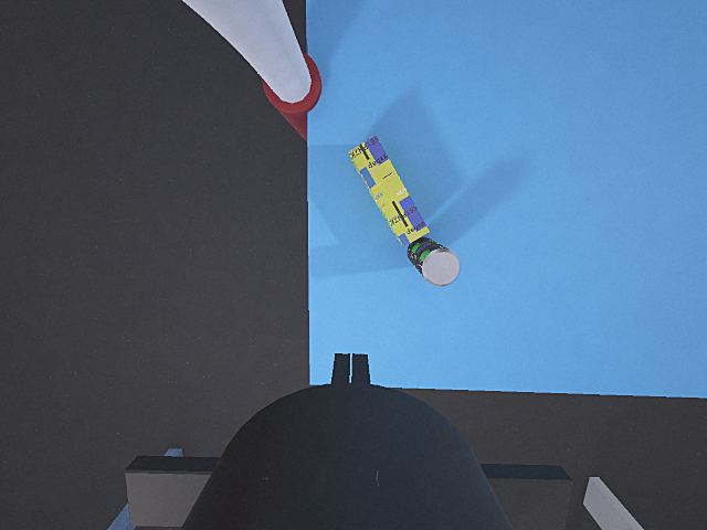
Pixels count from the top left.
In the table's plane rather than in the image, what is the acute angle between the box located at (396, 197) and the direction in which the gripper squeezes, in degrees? 57
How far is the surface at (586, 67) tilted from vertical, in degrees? 90
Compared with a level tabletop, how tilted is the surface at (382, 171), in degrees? 0
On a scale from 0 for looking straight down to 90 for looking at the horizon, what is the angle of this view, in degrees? 13
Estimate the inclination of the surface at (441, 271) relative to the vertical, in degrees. 90
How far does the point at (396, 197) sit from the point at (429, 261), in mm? 110
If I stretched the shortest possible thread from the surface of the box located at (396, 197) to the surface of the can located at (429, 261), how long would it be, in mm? 12
